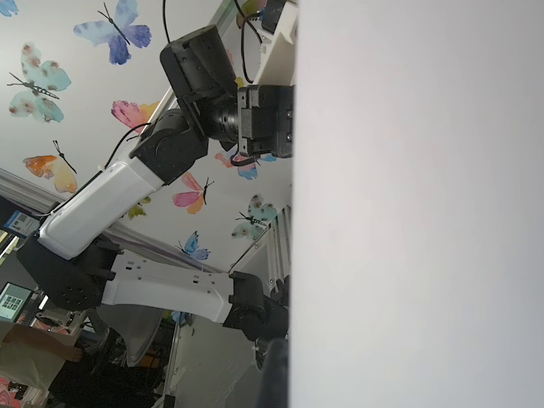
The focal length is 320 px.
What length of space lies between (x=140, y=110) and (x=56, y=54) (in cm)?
17.4

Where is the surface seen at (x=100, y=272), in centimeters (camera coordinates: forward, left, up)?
(45.8, 24.0, -8.7)

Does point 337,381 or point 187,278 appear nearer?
point 337,381

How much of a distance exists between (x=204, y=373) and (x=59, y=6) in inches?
31.77

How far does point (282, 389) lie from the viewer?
0.074m

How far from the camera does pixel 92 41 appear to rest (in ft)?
1.990

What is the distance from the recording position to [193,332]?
97.5 centimetres

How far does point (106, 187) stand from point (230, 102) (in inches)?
6.87

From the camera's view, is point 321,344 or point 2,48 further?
point 2,48

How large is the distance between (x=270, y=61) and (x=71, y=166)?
64.3 centimetres

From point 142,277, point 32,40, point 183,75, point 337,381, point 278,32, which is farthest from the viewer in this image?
point 32,40

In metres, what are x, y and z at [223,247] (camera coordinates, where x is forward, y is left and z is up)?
(0.920, 0.135, -0.112)

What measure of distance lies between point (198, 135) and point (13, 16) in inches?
20.09

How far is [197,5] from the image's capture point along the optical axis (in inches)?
22.89

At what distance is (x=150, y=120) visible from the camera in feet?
2.093

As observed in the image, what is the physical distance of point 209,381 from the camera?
788mm

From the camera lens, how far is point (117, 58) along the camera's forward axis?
62.7 cm

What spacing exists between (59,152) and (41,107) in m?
0.097

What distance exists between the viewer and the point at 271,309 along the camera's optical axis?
59.9cm

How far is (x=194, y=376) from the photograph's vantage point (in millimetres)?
857

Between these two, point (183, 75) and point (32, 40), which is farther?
point (32, 40)

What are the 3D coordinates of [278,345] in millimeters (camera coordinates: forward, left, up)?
(95, -2, -38)

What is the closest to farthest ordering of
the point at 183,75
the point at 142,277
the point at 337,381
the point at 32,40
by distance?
1. the point at 337,381
2. the point at 183,75
3. the point at 142,277
4. the point at 32,40
